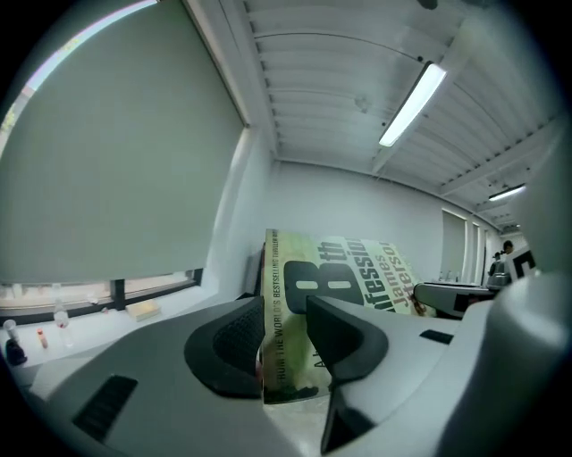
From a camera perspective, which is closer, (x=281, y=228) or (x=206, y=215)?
(x=206, y=215)

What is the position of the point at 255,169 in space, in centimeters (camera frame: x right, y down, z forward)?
(-42.4, -89.8, 184.0)

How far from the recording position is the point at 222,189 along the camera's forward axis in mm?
1486

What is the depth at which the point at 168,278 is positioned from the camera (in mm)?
1114

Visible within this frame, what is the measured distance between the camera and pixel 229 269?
1608 millimetres

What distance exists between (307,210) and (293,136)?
4.528ft

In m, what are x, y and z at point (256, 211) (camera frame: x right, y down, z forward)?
(-0.469, -0.320, 2.272)

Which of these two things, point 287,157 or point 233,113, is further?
point 287,157

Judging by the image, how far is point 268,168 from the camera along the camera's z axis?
2.403 metres

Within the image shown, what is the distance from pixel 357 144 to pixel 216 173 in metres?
2.242

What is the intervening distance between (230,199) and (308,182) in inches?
65.10

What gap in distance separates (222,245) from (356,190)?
2562mm

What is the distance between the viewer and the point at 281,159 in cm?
253.8

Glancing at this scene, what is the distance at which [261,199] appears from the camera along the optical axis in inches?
94.10

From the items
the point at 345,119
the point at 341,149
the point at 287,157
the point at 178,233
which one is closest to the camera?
the point at 178,233

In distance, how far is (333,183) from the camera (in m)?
2.521

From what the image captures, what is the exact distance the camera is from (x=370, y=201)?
2.401 meters

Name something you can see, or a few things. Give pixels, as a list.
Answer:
- book (335, 281)
